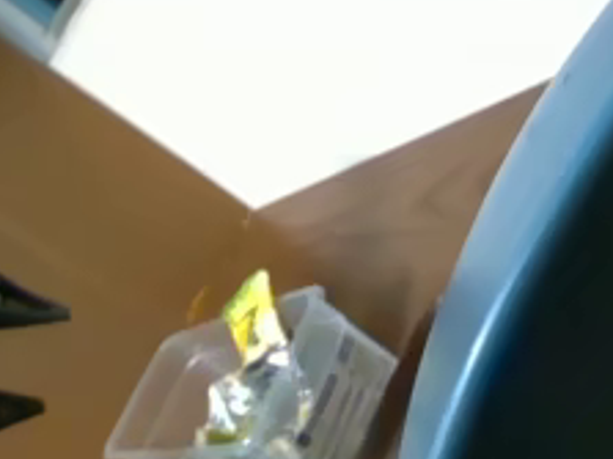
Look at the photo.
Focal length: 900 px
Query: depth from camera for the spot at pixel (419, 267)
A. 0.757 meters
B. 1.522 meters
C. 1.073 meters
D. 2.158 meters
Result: A
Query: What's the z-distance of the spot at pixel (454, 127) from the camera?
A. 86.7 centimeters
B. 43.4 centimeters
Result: A
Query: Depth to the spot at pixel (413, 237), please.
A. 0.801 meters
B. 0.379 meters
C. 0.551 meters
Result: A
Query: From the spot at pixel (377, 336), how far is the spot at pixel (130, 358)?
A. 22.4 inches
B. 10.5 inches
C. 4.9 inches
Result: A
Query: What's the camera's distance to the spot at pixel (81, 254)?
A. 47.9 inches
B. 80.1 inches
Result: A
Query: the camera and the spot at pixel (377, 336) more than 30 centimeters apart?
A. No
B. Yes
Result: B
